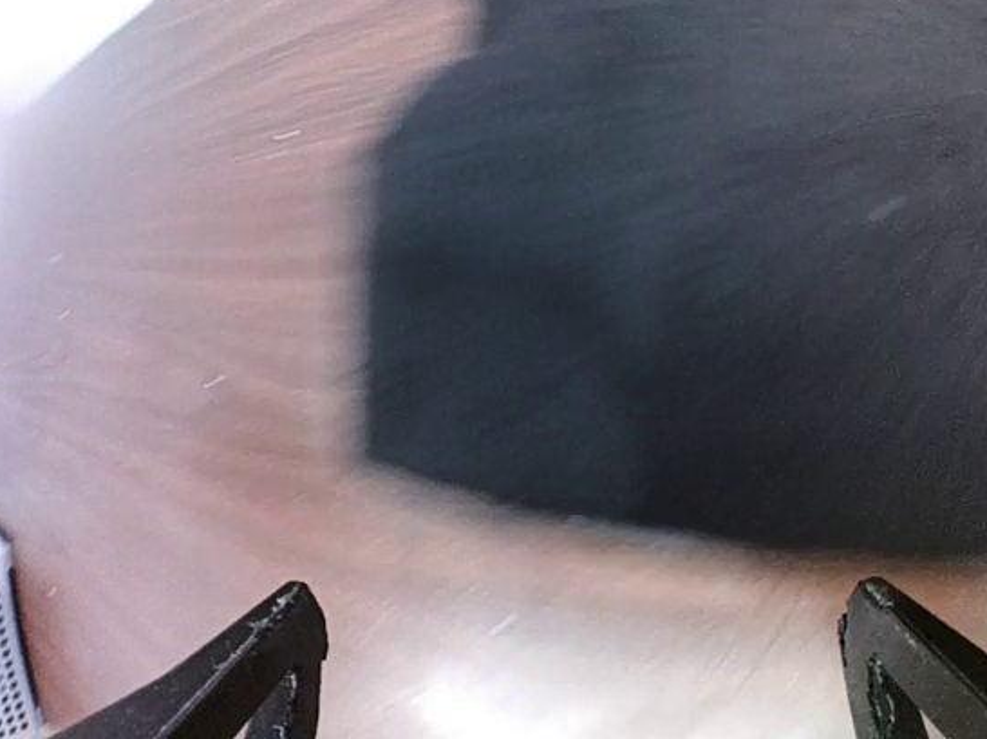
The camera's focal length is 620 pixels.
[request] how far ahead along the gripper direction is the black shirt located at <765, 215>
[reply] 2.6 in.
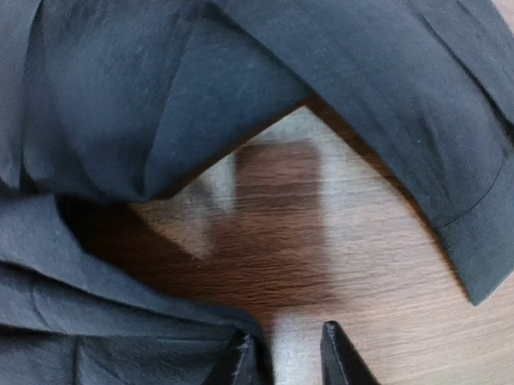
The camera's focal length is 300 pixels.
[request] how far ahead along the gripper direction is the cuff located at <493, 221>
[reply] 1.4 in.
